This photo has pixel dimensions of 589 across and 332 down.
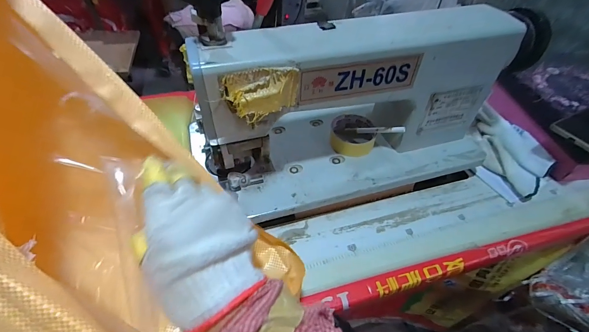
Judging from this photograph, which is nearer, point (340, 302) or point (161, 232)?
point (161, 232)

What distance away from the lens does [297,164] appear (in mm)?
488

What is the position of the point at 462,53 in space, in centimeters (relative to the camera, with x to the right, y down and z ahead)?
(22.4, -14.9, 38.8)

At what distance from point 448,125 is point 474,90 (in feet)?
0.222

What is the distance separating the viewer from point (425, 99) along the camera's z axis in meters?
0.441

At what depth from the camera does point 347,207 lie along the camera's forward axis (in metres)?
0.489

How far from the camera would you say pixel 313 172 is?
0.478 metres

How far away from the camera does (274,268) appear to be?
0.325 metres

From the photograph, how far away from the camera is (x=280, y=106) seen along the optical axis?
1.195ft

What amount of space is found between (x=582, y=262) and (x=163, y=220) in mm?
908

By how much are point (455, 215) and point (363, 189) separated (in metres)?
0.172

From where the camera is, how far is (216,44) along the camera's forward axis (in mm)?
329

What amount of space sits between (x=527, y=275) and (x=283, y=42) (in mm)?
677

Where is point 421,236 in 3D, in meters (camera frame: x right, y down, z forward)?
(0.200, 0.110, 0.461)

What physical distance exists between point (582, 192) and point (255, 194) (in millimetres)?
611

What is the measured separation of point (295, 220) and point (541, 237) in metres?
0.416

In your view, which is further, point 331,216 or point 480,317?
point 480,317

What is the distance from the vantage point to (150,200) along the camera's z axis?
0.224m

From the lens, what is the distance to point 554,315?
1.884ft

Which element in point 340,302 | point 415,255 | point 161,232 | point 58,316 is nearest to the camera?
point 58,316

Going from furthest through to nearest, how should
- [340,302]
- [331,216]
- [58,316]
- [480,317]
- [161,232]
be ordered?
[480,317] > [331,216] > [340,302] > [161,232] > [58,316]

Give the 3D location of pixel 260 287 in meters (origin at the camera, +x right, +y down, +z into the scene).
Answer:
(-0.027, 0.096, 0.230)

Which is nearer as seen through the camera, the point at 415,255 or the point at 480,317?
the point at 415,255
